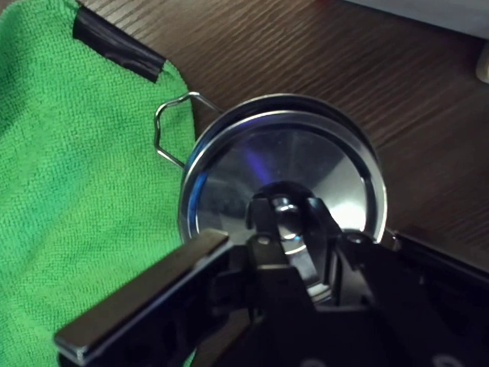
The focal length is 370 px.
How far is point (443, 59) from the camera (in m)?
0.202
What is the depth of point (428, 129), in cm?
21.2
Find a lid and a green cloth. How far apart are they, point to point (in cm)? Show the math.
Lid: pixel (293, 147), depth ≈ 18.2 cm
Green cloth: pixel (42, 185), depth ≈ 20.2 cm
Offset across the image ≈ 13.4 cm
Depth offset = 20.2 - 18.2 = 2.0 cm
Total distance = sqrt(offset across the image^2 + depth offset^2) = sqrt(13.4^2 + 2.0^2) = 13.5 cm
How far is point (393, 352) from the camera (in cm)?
7.9
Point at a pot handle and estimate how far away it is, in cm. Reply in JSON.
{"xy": [191, 95], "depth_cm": 20.4}
